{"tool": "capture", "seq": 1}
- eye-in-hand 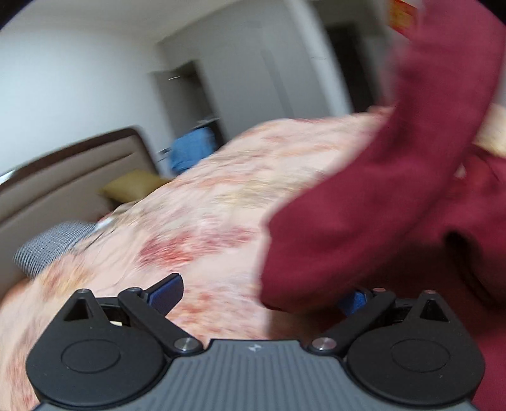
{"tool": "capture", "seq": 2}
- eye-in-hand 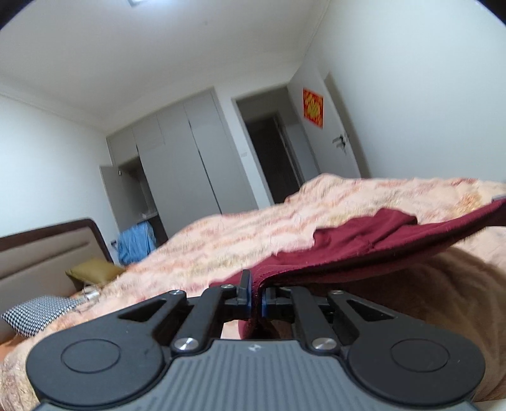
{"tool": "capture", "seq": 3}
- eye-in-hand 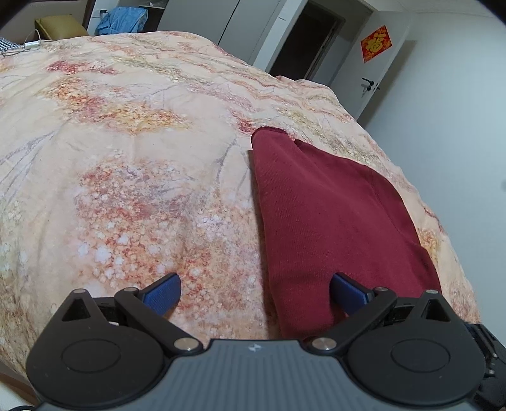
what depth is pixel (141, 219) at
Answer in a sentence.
The distance from the camera to pixel (141, 219) is 0.17 meters.
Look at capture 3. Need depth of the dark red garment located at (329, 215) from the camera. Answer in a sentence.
The estimated depth of the dark red garment located at (329, 215) from the camera is 0.19 meters.
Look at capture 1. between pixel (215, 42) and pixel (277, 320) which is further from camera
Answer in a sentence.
Comparing how far pixel (215, 42) and pixel (277, 320) are from the camera, the farther is pixel (215, 42).
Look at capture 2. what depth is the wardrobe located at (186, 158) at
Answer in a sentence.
Relative to the camera, the wardrobe located at (186, 158) sits at a depth of 3.05 meters.
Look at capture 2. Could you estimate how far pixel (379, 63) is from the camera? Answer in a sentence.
Seen from the camera, pixel (379, 63) lies at a depth of 1.64 meters.
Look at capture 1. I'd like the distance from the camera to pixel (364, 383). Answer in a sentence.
Pixel (364, 383) has a depth from the camera of 0.04 meters.
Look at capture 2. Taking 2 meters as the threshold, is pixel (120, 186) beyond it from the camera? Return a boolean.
True
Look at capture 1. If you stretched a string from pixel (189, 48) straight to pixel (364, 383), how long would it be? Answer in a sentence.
Pixel (189, 48) and pixel (364, 383) are 3.36 meters apart.
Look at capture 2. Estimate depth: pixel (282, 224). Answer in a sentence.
Pixel (282, 224) has a depth from the camera of 1.03 meters.
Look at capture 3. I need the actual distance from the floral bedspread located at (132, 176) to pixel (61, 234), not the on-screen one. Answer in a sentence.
The floral bedspread located at (132, 176) and pixel (61, 234) sit about 0.09 meters from each other.
